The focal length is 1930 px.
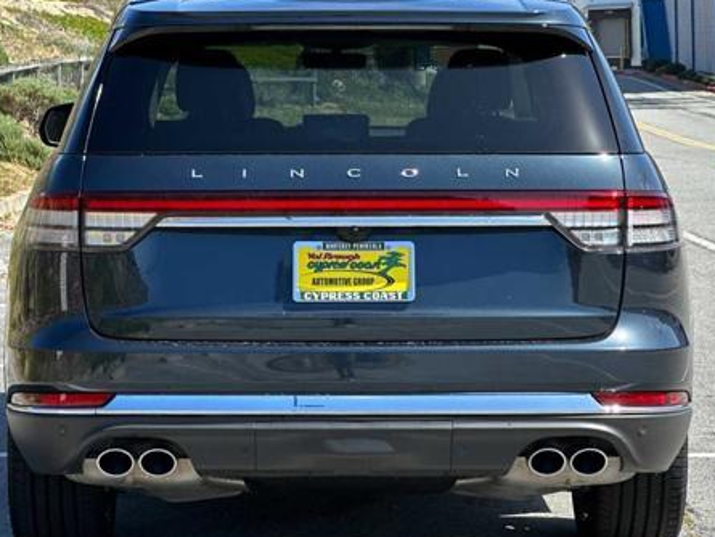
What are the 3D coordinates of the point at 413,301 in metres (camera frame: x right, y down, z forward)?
(0.16, 0.09, 5.48)

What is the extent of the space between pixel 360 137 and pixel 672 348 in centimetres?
110

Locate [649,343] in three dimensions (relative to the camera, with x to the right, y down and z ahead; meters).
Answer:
(0.85, 0.22, 5.60)

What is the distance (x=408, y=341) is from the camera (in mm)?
5476

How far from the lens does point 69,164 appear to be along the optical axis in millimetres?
5600

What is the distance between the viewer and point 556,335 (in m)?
5.53

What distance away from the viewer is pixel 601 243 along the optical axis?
5575mm

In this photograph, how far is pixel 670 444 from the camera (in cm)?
572

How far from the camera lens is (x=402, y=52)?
5.81 m

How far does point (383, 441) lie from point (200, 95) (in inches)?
46.6

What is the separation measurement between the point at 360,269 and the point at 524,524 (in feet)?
5.95

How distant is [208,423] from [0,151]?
1844 centimetres

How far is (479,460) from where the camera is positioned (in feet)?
18.1

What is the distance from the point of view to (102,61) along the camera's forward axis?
5806 mm

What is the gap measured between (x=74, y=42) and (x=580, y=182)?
41317 mm

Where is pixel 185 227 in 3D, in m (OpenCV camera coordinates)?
(-0.49, -0.12, 5.49)

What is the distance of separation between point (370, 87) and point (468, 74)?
334 mm

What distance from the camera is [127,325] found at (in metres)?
5.51
